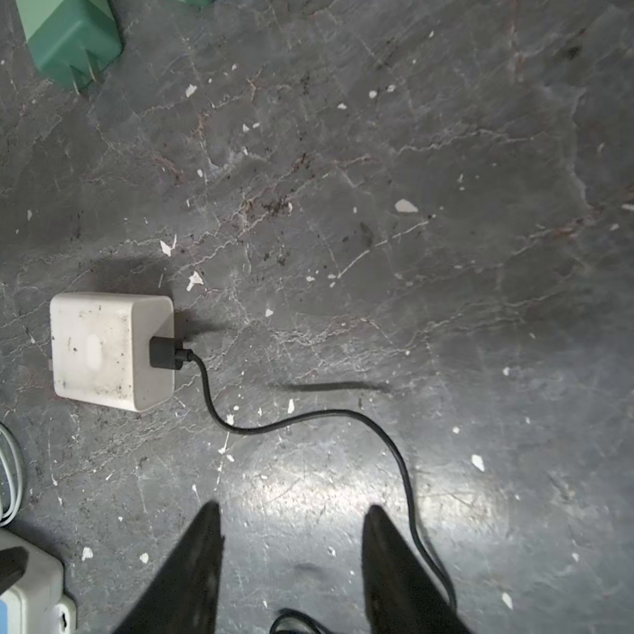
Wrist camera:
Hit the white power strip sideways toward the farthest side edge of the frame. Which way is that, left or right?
right

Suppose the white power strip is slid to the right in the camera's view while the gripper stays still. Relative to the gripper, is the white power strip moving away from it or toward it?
toward it

